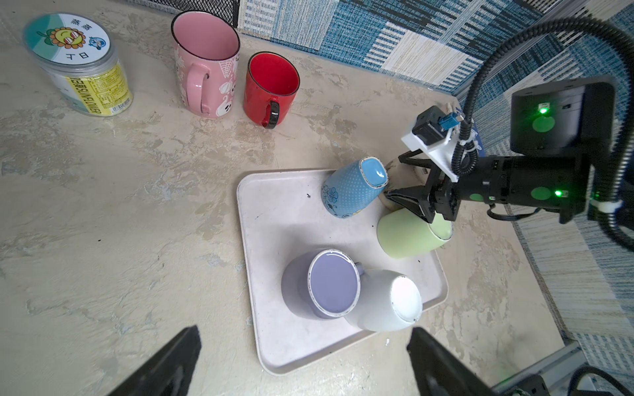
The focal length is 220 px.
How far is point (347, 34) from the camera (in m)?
0.568
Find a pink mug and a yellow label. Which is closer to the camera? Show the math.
Pink mug: at (205, 37), depth: about 33.7 cm
Yellow label: at (102, 91), depth: about 29.4 cm
Comparison: 29.4 < 33.7
Answer: yellow label
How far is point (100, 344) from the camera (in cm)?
24.2
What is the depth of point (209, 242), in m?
0.318
